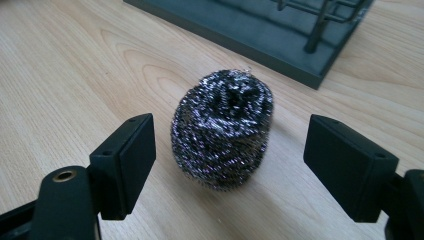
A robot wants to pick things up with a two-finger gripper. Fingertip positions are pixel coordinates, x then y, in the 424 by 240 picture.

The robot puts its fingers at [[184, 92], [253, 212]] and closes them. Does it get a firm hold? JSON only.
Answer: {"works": true}

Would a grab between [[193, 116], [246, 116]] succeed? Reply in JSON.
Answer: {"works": false, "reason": "too_narrow"}

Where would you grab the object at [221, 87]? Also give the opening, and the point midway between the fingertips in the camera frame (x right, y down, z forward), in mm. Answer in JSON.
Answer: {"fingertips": [[146, 160], [285, 105]], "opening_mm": 86, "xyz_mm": [4, 7, 124]}

